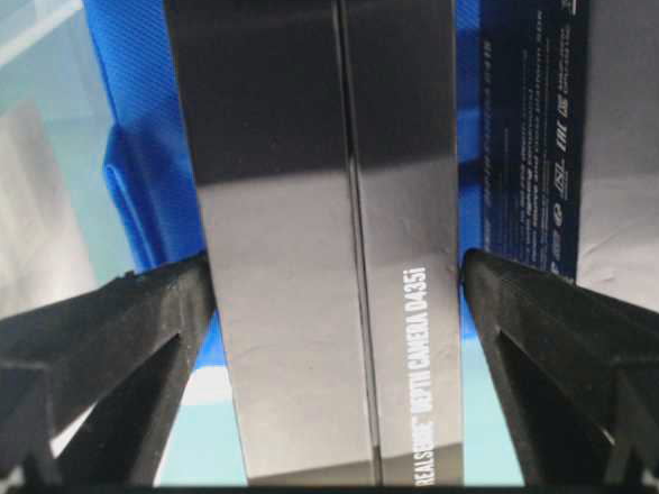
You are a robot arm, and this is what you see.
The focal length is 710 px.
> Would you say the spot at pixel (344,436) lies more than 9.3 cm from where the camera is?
yep
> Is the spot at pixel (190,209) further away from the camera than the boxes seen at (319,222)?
yep
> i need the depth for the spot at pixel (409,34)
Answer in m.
0.129 m
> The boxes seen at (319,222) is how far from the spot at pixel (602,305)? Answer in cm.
5.6 cm
